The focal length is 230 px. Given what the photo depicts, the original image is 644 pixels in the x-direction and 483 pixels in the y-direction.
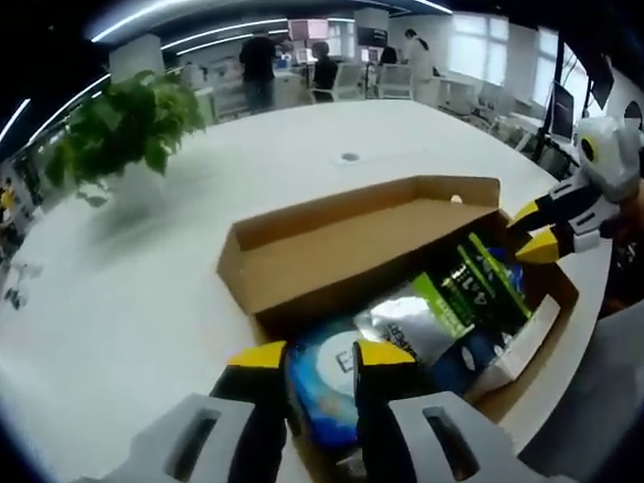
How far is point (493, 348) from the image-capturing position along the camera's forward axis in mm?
156

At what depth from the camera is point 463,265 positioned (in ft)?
0.675

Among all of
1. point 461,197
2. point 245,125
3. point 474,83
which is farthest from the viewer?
point 474,83

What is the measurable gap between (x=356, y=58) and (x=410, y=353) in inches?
160.73

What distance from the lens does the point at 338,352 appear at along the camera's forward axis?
18.1 cm

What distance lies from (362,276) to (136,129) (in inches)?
16.73

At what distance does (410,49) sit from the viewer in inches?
95.20

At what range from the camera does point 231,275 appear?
6.62 inches

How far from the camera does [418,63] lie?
251.9 centimetres

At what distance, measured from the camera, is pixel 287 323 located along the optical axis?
0.574 ft

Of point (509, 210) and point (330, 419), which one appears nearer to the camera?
point (330, 419)

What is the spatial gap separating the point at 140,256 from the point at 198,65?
538.8 centimetres

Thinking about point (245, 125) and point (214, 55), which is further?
point (214, 55)

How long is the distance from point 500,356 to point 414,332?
0.085 meters

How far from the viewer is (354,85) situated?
229.7 cm

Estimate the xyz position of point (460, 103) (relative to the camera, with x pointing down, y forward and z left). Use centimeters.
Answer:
(-280.9, 353.8, -282.0)

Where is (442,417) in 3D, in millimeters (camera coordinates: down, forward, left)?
(52, 48, -36)
